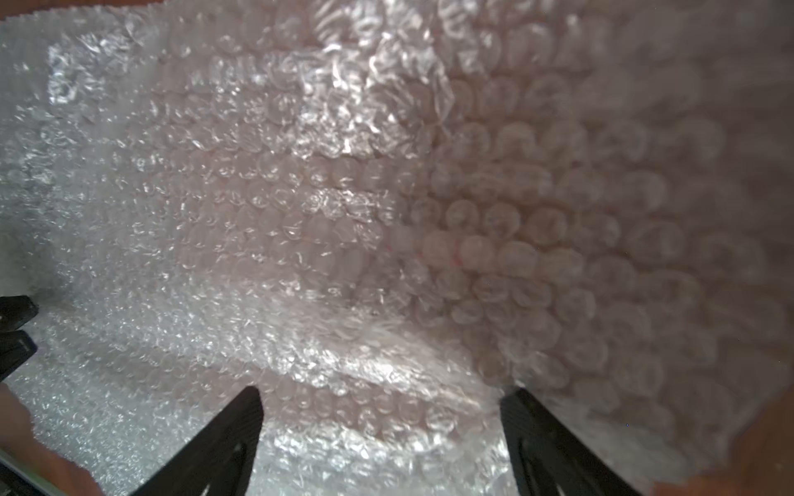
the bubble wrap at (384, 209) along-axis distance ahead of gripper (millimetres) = 22
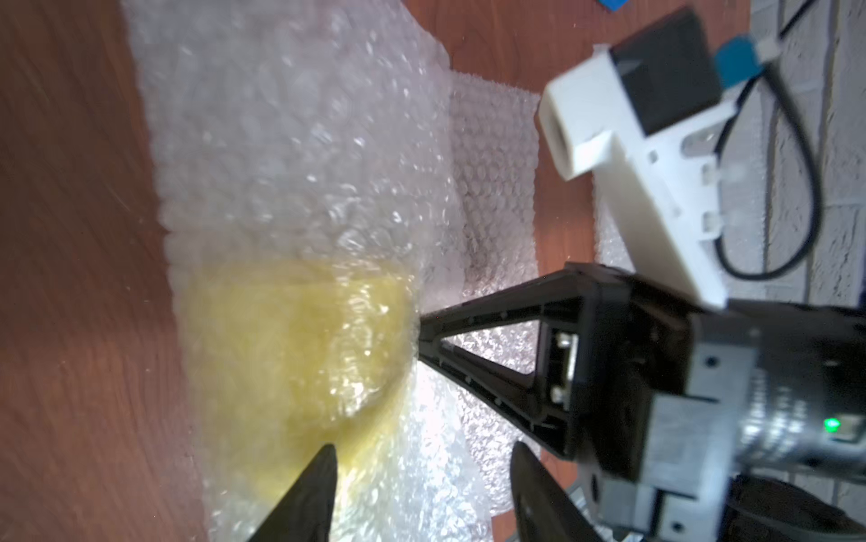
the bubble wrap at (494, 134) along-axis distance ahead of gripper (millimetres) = 166
